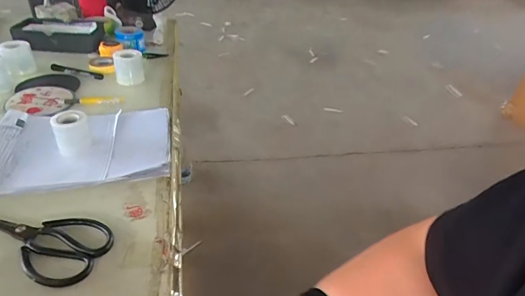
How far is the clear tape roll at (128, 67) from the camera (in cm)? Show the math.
Edges: (128, 49), (128, 86)
Real span ~ 9.1 cm
Span in pixels = 86 - 49 = 37 px
Focal length ~ 370 px
Distance from the camera = focal length * real span / span in pixels = 370 * 9.1 / 37 = 91.0 cm
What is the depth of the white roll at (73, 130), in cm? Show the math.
Edges: (70, 109), (70, 157)
Real span ~ 8.4 cm
Span in pixels = 157 - 109 = 48 px
Distance from the camera = focal length * real span / span in pixels = 370 * 8.4 / 48 = 64.8 cm
